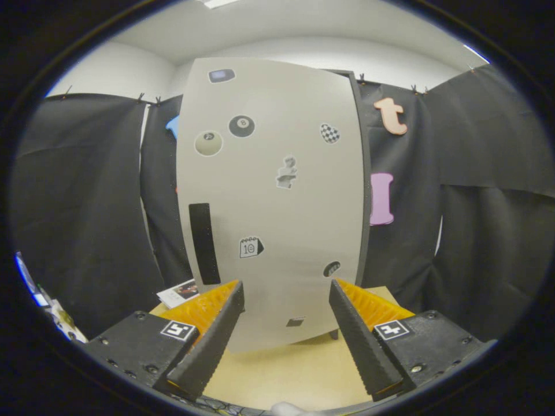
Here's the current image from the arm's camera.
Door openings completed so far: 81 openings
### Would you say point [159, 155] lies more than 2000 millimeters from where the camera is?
no

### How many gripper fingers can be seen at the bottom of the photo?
Two fingers.

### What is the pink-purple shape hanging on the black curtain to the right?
It looks like a large capital letter I.

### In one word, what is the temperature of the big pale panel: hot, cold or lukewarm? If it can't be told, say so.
Unknown

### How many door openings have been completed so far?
81 openings

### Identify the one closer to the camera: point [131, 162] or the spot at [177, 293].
the spot at [177, 293]

